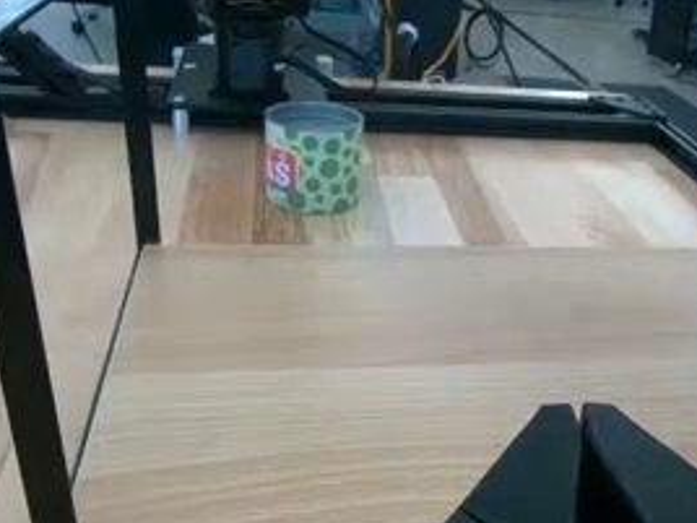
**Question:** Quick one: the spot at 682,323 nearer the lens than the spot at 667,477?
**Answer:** no

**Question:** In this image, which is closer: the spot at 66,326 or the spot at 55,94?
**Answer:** the spot at 66,326

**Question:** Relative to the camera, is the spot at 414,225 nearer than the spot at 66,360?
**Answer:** no

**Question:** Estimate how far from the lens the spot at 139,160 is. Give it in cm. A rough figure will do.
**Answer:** around 40 cm

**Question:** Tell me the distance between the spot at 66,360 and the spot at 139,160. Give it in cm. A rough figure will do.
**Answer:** around 10 cm

